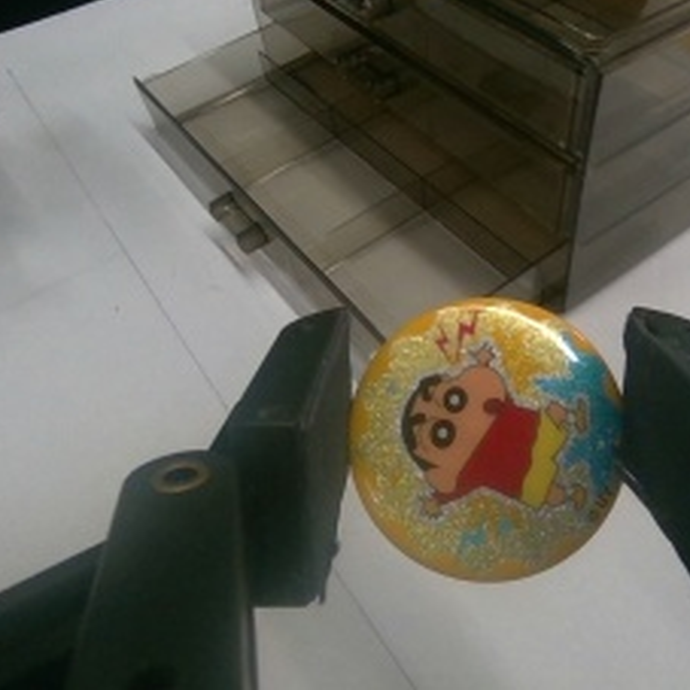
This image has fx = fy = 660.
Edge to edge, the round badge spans 0.036 m.
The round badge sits 0.085 m from the camera.
